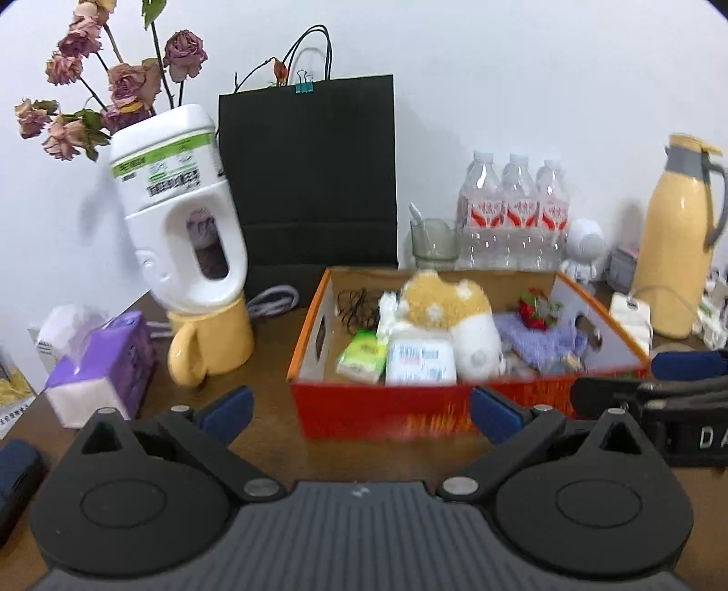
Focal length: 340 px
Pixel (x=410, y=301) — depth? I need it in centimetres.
Estimated at 35.0 centimetres.
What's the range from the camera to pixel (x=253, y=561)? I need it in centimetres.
Roughly 3.9 centimetres.
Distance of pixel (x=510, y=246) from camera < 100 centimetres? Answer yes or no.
yes
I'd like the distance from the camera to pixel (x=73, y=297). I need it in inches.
26.8 inches or so.
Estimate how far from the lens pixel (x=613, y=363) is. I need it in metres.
0.286 metres from the camera.
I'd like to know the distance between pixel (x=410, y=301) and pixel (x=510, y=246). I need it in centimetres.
Looks like 26.8 centimetres.
